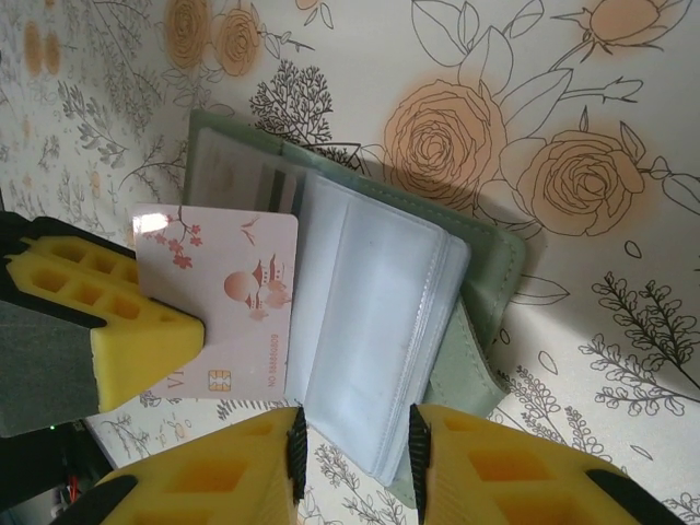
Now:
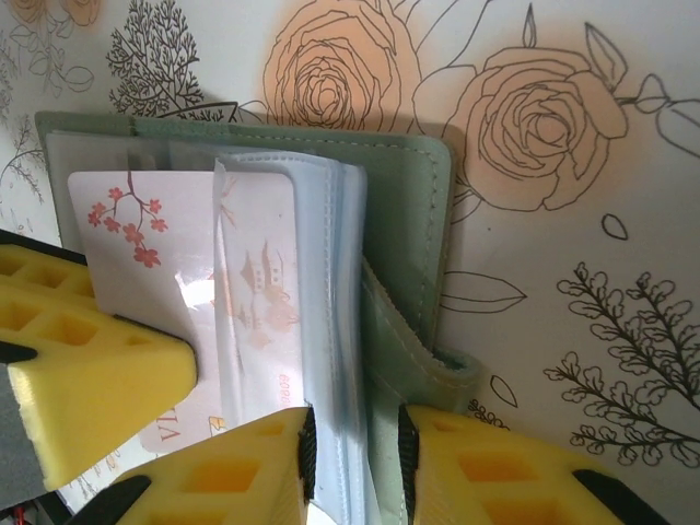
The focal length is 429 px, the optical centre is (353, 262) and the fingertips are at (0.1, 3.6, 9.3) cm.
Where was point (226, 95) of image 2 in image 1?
[352, 138]
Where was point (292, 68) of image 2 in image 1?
[409, 125]
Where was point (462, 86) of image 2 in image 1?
[535, 151]
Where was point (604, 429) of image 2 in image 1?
[619, 389]
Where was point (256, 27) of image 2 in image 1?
[384, 95]
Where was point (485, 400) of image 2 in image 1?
[533, 369]
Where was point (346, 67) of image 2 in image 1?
[451, 129]
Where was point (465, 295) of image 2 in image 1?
[525, 292]
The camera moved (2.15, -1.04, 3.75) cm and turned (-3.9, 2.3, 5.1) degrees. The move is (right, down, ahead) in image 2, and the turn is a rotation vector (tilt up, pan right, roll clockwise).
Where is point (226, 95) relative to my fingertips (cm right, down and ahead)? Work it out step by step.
In image 1: (352, 138)
Lens distortion: small
Without the rotation = (352, 138) rotated by (3.9, -2.3, -5.1) degrees = (322, 107)
Disparity in x = 322 - 226 = 96 px
Pixels from centre = 322 - 353 = -31 px
Depth = (focal length * move right - pixels from centre * move ahead) / disparity = (429 * 2.15 - (-31) * 3.75) / 96 = (922.35 - (-116.25)) / 96 = 1038.6 / 96 = 10.8 cm
Right of the camera = (x - centre x) * depth / focal length = (226 - 353) * 10.8 / 429 = -3.2 cm
Down from the camera = (y - centre y) * depth / focal length = (95 - 262) * 10.8 / 429 = -4.2 cm
From the fingertips = (right, down, depth) - fingertips = (-3.2, -4.2, 10.8) - (0.1, 3.6, 9.3) = (-3.3, -7.8, 1.5) cm
Between the fingers? no
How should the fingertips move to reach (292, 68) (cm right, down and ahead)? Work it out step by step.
In image 1: (409, 125)
Lens distortion: small
Without the rotation = (409, 125) rotated by (3.9, -2.3, -5.1) degrees = (379, 89)
Disparity in x = 379 - 292 = 87 px
Pixels from centre = 379 - 353 = 26 px
Depth = (focal length * move right - pixels from centre * move ahead) / disparity = (429 * 2.15 - 26 * 3.75) / 87 = (922.35 - 97.5) / 87 = 824.85 / 87 = 9.5 cm
Right of the camera = (x - centre x) * depth / focal length = (292 - 353) * 9.5 / 429 = -1.4 cm
Down from the camera = (y - centre y) * depth / focal length = (68 - 262) * 9.5 / 429 = -4.3 cm
From the fingertips = (right, down, depth) - fingertips = (-1.4, -4.3, 9.5) - (0.1, 3.6, 9.3) = (-1.5, -7.9, 0.2) cm
Between the fingers? no
